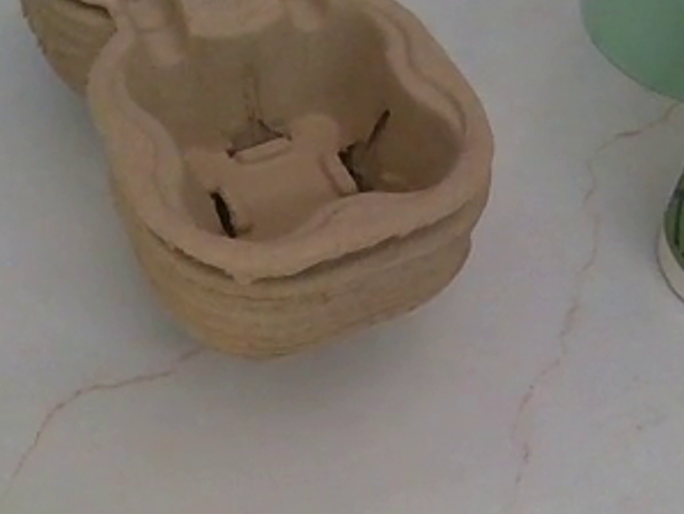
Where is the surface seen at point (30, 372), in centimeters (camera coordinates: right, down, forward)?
(-10.5, 3.9, 30.6)

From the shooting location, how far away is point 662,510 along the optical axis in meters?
0.30

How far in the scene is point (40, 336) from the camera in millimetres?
314

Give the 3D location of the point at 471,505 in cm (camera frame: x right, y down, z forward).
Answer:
(4.3, 8.2, 29.3)

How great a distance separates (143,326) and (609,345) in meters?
0.17

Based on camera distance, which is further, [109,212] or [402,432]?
[109,212]

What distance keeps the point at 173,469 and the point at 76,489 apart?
1.20 inches

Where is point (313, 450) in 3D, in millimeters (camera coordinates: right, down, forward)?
(-10, 65, 299)

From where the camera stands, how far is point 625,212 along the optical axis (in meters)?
0.37

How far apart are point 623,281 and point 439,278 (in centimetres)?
11.0

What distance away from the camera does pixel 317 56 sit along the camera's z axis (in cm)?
29.9

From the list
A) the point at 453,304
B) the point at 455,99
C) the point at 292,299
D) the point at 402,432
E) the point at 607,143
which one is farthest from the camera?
the point at 607,143

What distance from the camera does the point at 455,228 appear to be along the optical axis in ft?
0.84

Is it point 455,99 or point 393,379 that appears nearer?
point 455,99

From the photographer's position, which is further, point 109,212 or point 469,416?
point 109,212

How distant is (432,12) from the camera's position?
16.74 inches

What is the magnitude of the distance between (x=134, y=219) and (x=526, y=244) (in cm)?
16.7

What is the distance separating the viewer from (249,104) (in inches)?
11.80

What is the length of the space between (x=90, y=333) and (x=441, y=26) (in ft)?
0.71

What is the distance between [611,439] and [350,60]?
6.20 inches

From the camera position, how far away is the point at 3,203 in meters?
0.34

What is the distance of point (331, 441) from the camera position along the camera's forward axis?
30.2cm

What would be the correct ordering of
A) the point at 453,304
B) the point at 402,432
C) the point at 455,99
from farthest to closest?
1. the point at 453,304
2. the point at 402,432
3. the point at 455,99
